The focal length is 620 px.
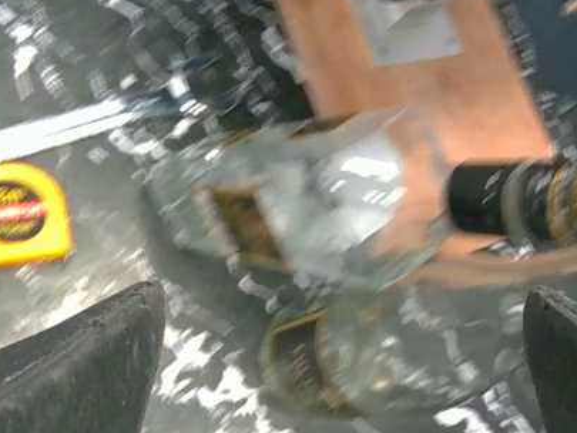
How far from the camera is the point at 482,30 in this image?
570 mm

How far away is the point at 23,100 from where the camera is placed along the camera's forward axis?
409mm

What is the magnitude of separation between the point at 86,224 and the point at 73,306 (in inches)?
2.06

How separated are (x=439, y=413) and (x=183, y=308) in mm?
206

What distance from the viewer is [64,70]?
424 millimetres

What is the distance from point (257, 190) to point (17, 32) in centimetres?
23.3

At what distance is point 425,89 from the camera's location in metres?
0.52

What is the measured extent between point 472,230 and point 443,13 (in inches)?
15.34

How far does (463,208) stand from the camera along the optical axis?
0.22 metres

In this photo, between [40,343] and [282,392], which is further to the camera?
[282,392]

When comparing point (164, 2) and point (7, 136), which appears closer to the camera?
point (7, 136)

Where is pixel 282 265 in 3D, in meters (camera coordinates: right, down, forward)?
(-0.002, 0.025, 0.316)

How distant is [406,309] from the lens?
0.27m

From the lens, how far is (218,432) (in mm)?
392

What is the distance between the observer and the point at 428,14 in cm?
52.1

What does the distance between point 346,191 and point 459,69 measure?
341 millimetres

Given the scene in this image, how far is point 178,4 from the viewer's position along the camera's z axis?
0.47 metres

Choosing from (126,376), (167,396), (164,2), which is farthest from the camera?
(164,2)

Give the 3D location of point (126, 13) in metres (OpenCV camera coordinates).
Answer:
(-0.114, -0.145, 0.453)

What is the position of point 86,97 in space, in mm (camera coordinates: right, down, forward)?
(-132, -79, 424)

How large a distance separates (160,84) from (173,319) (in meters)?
0.17

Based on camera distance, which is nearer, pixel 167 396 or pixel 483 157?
pixel 167 396

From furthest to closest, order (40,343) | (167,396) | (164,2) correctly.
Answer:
(164,2), (167,396), (40,343)
